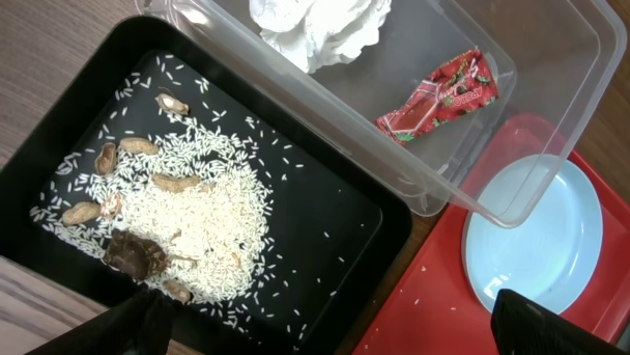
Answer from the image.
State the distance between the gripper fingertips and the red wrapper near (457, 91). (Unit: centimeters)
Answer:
28 centimeters
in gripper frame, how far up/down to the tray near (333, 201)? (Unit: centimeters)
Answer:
8 centimeters down
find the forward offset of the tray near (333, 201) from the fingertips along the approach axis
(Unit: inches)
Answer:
8 inches
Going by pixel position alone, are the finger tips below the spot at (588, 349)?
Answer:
no
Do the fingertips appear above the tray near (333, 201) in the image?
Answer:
no
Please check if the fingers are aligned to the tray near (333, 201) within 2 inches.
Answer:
no
